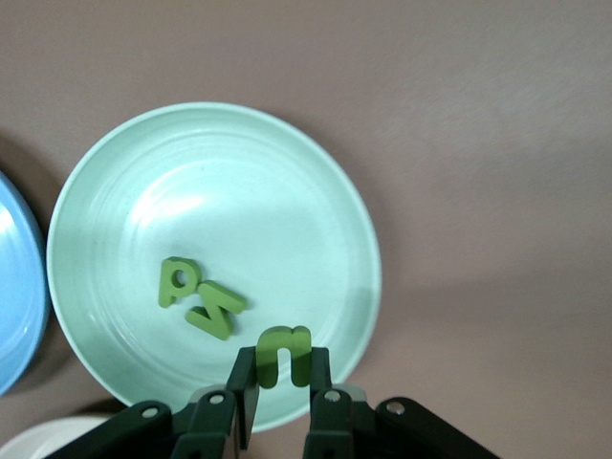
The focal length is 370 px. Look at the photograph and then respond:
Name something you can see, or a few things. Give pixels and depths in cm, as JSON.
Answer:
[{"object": "green letter", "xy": [283, 336], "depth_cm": 14.6}, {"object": "green plate", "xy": [124, 171], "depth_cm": 22.2}]

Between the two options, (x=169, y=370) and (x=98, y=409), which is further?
(x=98, y=409)

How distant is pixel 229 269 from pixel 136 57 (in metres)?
0.144

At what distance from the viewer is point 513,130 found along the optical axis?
0.706 ft

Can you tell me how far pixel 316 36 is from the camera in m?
0.217

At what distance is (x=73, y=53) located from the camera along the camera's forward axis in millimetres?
230

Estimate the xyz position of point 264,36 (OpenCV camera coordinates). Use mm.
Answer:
(-26, -116, 220)

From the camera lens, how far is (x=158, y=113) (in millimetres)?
202

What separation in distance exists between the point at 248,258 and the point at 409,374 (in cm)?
13.0

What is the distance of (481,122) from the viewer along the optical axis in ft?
0.709

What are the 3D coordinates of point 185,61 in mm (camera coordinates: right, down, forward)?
(-75, -104, 225)

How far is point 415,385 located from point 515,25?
0.742ft

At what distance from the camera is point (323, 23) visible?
216 millimetres

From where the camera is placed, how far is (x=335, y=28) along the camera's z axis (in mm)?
216

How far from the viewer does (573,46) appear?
0.207 metres

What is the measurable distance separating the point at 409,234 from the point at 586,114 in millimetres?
121

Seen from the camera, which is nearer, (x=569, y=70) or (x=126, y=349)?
(x=569, y=70)

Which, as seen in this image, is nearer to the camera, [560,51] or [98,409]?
[560,51]
